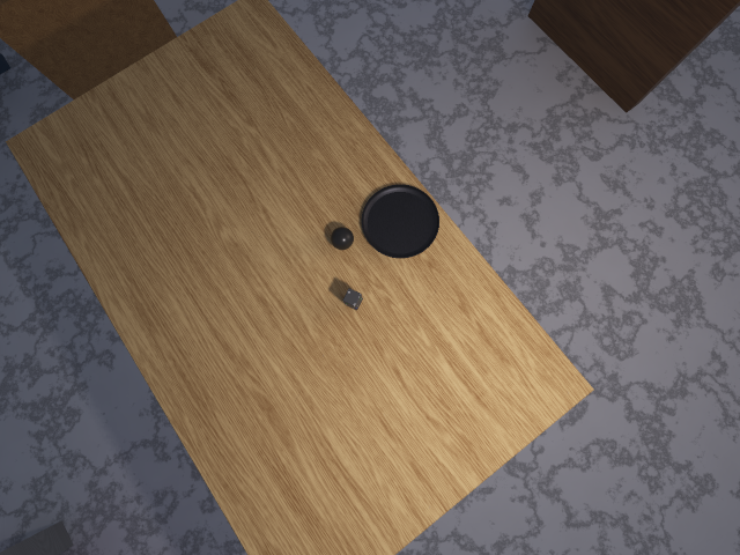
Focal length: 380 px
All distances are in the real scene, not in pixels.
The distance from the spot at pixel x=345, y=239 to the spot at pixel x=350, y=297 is 4 inches.
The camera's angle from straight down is 12°.
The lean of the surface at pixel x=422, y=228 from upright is 90°.
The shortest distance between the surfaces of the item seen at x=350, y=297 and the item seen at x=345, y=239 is 3 inches.
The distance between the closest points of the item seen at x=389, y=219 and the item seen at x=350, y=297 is 3 inches.
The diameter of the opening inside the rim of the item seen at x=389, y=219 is 5 inches.
